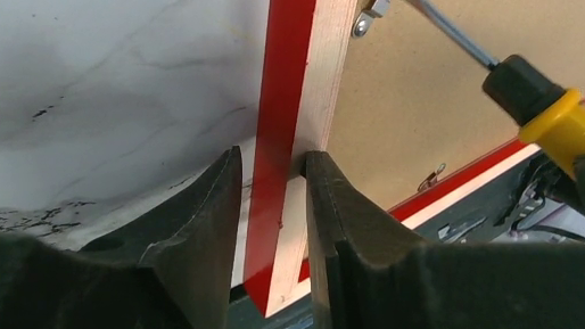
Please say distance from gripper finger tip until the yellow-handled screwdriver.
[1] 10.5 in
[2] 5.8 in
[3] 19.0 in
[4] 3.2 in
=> 4
